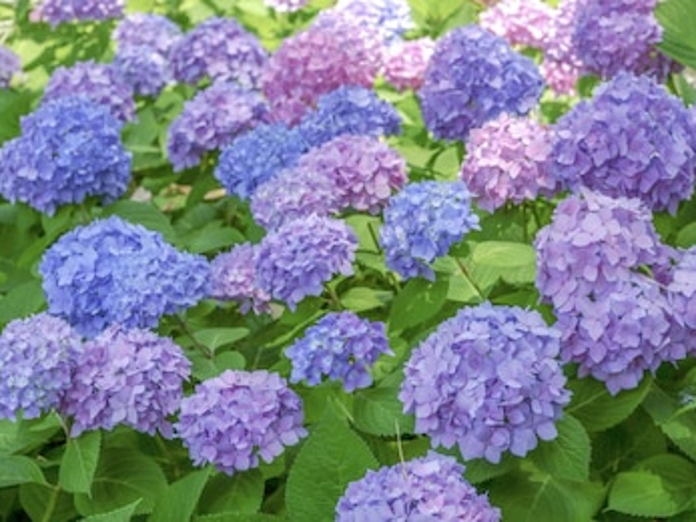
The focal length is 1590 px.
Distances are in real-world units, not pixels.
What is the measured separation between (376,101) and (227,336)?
0.82 meters

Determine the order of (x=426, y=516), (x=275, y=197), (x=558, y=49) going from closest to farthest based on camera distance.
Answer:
(x=426, y=516), (x=275, y=197), (x=558, y=49)

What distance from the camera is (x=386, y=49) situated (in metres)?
4.07

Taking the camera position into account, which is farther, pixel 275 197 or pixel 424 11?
pixel 424 11

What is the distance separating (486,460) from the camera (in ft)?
7.36

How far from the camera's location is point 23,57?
4.66m

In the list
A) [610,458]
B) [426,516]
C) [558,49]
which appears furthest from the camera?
[558,49]

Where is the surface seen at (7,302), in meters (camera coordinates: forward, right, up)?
(3.06, -0.66, -0.08)

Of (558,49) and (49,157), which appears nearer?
(49,157)

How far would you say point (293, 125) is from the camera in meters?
3.65

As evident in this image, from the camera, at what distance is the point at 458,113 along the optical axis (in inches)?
124

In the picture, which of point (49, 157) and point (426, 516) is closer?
point (426, 516)

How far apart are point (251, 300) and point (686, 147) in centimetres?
80

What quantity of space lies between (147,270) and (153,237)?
0.11 m

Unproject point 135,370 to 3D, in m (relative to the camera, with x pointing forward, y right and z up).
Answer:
(2.42, -0.33, -0.17)

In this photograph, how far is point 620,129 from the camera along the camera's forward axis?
2640mm

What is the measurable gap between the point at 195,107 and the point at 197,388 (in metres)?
1.25

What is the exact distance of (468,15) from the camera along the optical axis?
172 inches

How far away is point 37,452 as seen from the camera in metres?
2.69

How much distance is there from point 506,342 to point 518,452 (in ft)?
0.50

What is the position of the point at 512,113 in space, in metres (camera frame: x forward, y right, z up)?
(3.18, 0.33, 0.29)

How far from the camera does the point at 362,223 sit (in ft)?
9.81

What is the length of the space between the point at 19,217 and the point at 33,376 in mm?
1171
